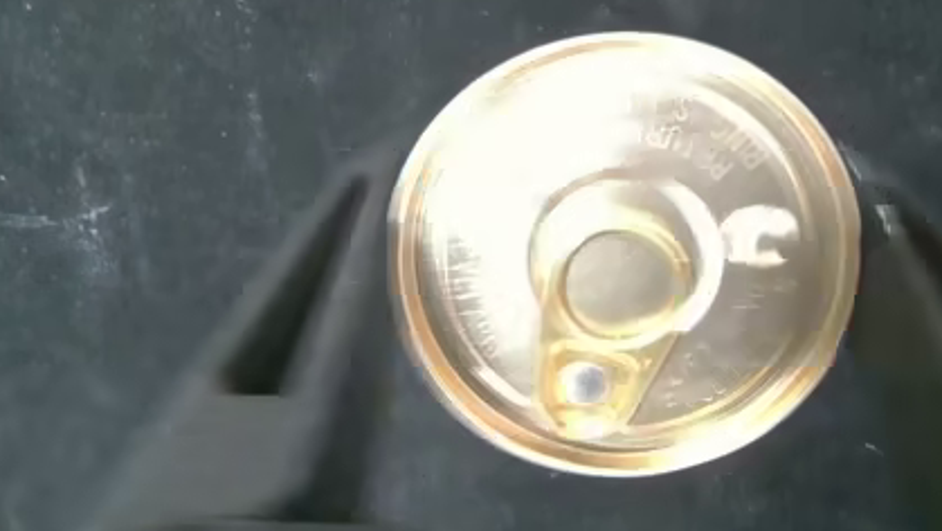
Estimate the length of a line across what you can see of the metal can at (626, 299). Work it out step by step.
Actual size ≈ 6.8 cm
Opposite edges: (626, 34), (626, 475)
Size in pixels = 475 - 34 = 441 px
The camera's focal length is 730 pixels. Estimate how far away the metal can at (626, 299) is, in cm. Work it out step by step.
Depth = focal length × actual size / size in pixels = 730 × 6.8 / 441 = 11.3 cm
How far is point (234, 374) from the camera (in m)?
0.082
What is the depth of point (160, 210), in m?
0.137
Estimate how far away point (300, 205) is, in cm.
13.6
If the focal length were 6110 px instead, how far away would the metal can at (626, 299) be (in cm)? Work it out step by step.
Depth = focal length × actual size / size in pixels = 6110 × 6.8 / 441 = 94.2 cm
